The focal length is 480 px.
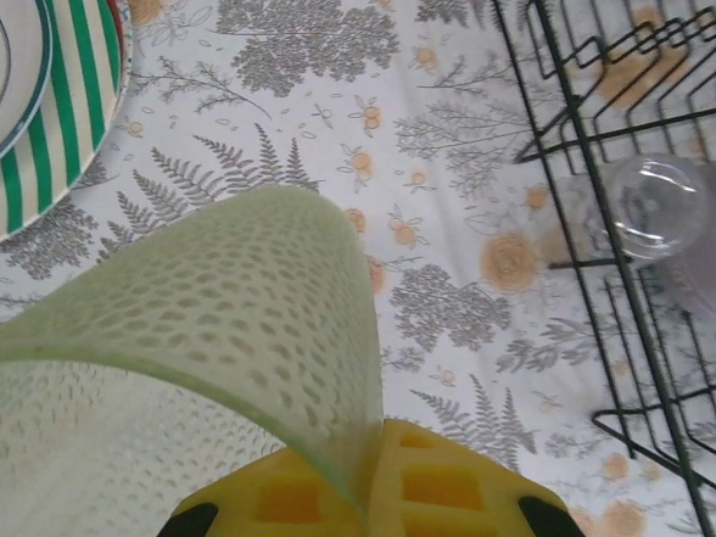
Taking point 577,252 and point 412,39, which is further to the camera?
point 412,39

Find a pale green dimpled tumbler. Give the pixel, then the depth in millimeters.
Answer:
(196,358), 61 millimeters

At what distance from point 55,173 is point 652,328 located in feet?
1.388

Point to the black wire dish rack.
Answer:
(561, 127)

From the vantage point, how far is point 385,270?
331 millimetres

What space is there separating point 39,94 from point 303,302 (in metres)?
0.287

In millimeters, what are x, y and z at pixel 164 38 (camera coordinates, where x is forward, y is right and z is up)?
(334, -136, 163)

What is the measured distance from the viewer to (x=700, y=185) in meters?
0.247

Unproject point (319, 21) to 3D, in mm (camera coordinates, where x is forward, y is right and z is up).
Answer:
(347, -28, 181)

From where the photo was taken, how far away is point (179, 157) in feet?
1.070

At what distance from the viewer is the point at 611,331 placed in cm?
34.2

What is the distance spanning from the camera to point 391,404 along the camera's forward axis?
322 millimetres

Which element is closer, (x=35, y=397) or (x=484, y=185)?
(x=35, y=397)

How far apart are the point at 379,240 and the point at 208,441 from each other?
0.223 metres

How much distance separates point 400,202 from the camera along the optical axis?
337mm

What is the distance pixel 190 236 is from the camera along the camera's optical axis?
0.092 m

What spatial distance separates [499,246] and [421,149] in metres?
0.090

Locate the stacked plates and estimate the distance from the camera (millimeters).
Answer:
(26, 102), 283 millimeters

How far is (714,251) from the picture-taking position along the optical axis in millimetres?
282
